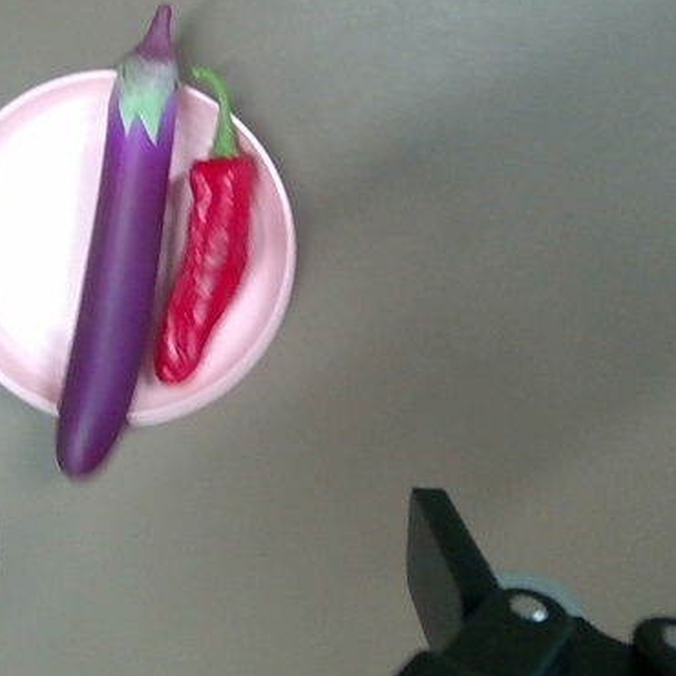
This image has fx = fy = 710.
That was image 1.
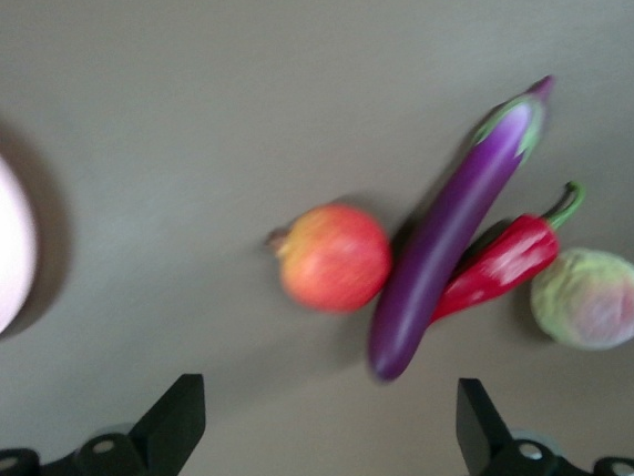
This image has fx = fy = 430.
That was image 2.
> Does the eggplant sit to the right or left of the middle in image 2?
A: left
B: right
B
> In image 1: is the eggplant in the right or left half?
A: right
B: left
B
